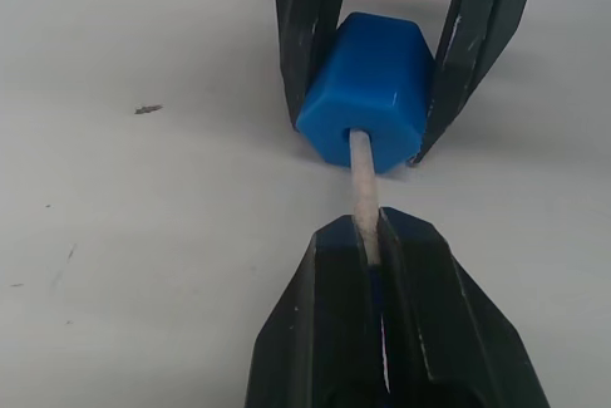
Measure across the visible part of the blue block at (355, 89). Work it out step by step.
Real size ≈ 2.9 cm
Edges: (313, 82), (429, 103)
Size in the image = √((429 - 313)² + (103 - 82)²) = 118 px
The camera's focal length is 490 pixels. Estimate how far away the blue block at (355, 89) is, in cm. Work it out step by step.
Distance from the camera = focal length · real size / size in the image = 490 · 2.9 / 118 = 12.0 cm
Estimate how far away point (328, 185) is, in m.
0.140
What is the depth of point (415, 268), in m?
0.072
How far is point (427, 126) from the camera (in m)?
0.123
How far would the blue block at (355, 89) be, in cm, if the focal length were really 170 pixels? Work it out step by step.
Distance from the camera = focal length · real size / size in the image = 170 · 2.9 / 118 = 4.2 cm
